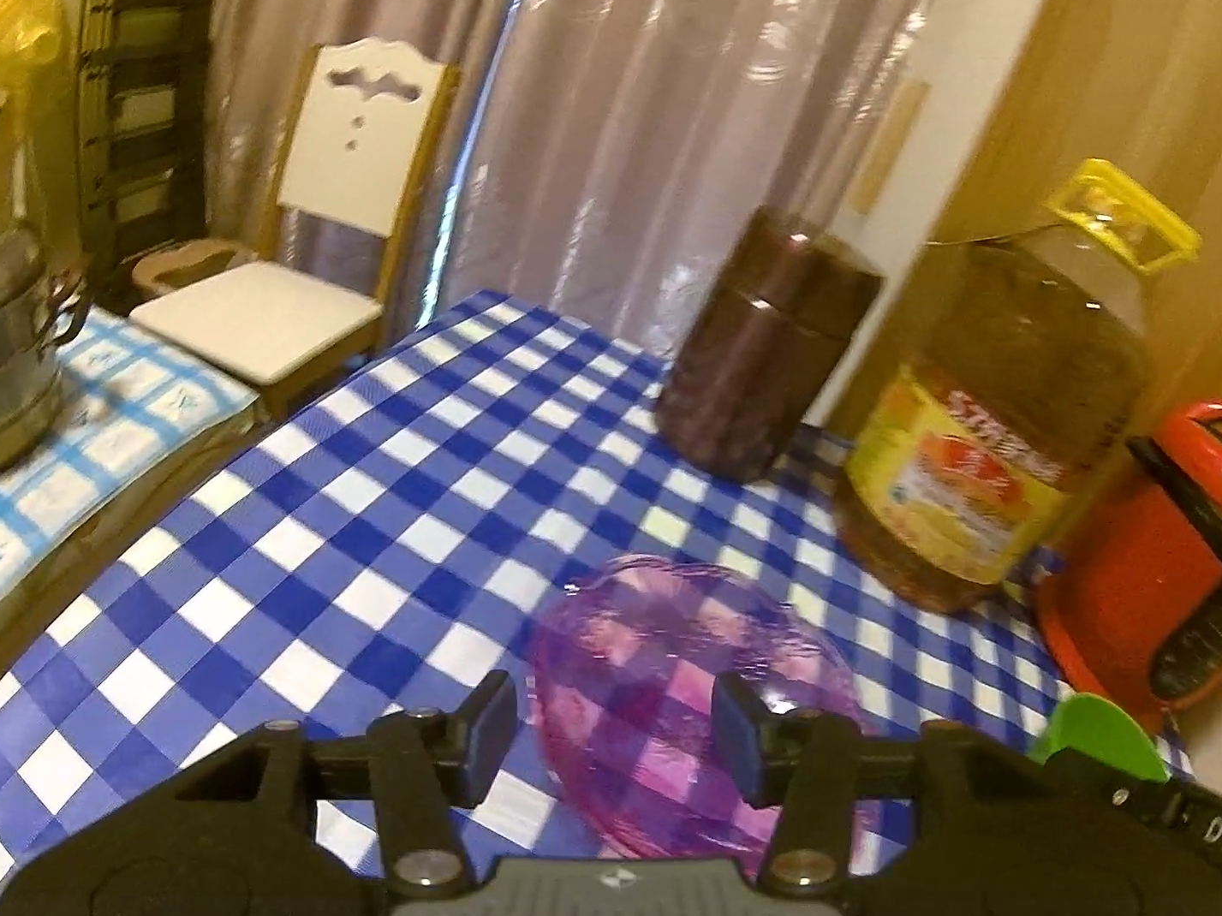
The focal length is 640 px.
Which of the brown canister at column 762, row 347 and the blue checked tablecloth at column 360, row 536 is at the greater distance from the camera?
The brown canister
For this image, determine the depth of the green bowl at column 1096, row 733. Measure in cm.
About 32.4 cm
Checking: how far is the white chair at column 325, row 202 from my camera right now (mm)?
About 1141 mm
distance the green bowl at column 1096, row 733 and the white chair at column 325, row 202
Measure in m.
About 1.506 m
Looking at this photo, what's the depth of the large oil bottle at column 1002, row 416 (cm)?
About 36.2 cm
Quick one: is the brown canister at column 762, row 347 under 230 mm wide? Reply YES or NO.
YES
